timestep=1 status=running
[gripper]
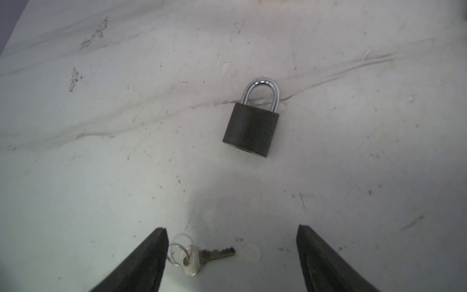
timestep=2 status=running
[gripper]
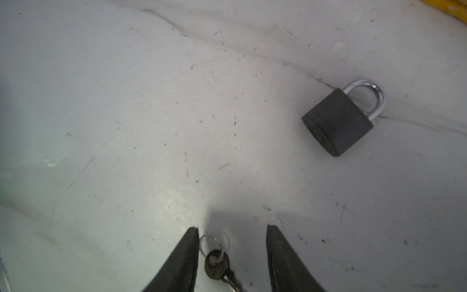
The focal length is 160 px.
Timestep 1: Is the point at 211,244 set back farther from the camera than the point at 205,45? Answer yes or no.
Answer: no
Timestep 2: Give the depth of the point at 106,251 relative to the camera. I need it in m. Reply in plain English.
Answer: The camera's distance to the point at 106,251 comes out to 0.113 m.
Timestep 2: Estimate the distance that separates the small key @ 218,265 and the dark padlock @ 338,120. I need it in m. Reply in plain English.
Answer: A straight line from the small key @ 218,265 to the dark padlock @ 338,120 would be 0.114 m long.
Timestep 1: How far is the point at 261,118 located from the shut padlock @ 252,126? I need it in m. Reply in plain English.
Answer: Measured in 3D, the distance from the point at 261,118 to the shut padlock @ 252,126 is 0.008 m.
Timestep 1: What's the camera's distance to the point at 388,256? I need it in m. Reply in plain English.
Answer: The point at 388,256 lies at roughly 0.088 m from the camera.
